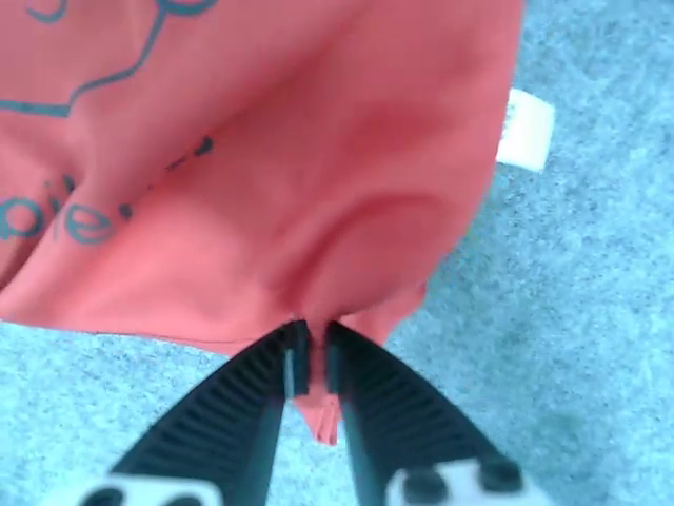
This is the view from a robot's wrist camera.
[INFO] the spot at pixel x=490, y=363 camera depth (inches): 8
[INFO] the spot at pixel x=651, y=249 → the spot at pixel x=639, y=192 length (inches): 1
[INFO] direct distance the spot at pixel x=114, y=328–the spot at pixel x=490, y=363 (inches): 6
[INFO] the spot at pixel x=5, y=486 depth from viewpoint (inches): 9
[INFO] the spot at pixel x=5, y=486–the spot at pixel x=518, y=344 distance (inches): 9
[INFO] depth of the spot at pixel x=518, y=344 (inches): 8
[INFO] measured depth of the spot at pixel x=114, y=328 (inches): 7
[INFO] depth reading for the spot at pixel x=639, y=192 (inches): 7
